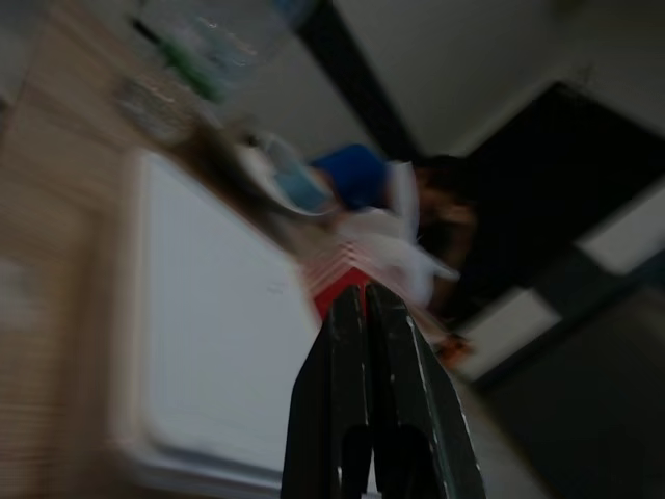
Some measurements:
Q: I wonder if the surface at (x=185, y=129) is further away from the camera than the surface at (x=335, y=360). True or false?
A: true
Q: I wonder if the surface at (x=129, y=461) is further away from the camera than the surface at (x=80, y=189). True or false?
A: false
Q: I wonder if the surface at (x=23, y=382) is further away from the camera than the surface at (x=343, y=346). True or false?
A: true
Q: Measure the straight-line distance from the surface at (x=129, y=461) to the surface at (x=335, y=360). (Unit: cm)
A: 7
